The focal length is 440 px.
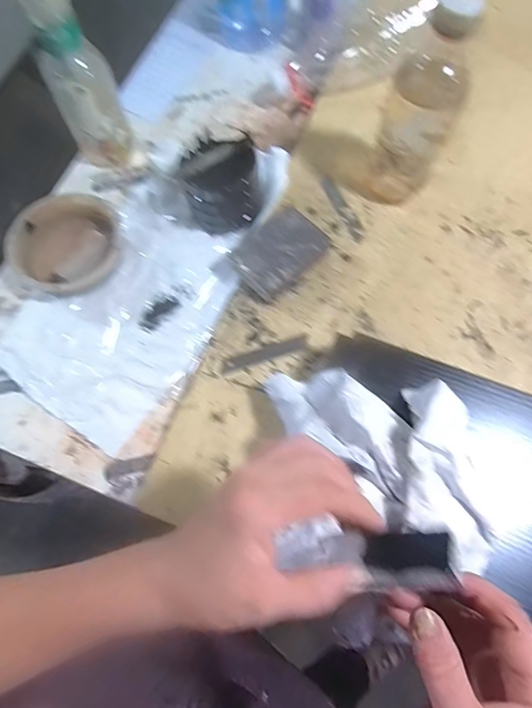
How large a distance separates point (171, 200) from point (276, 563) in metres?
0.458

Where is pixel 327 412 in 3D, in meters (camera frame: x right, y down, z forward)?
(0.053, 0.051, 0.385)

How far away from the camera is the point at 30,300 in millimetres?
526

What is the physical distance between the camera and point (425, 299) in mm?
501

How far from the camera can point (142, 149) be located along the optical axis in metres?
0.601

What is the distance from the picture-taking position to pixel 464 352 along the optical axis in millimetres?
483

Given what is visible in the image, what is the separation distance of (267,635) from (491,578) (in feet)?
2.434

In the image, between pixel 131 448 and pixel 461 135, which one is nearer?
pixel 131 448

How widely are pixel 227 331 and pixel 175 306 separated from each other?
0.242 ft

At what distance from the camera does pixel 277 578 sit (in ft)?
0.761

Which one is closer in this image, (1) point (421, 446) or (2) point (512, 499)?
(1) point (421, 446)

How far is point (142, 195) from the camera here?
1.863ft

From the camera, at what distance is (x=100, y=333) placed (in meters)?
0.508

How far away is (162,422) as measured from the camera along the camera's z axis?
0.473 m

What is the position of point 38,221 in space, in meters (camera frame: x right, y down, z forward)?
(-0.275, -0.161, 0.539)

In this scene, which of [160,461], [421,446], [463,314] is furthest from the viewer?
[463,314]

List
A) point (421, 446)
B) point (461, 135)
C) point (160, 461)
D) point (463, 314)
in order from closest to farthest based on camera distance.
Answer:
point (421, 446)
point (160, 461)
point (463, 314)
point (461, 135)

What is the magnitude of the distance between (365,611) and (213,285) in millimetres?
362

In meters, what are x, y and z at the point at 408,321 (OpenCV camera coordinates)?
(0.159, -0.036, 0.493)

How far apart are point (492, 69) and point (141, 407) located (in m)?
0.641

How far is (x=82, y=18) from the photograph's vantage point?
1354mm

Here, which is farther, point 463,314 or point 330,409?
point 463,314

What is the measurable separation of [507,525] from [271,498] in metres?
0.259
